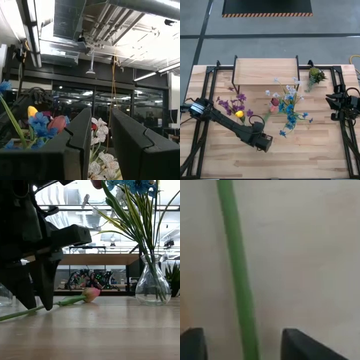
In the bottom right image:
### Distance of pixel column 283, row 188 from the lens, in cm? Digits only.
11.0

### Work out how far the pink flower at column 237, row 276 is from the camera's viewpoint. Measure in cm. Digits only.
10.5

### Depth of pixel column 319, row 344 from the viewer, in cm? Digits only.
9.6

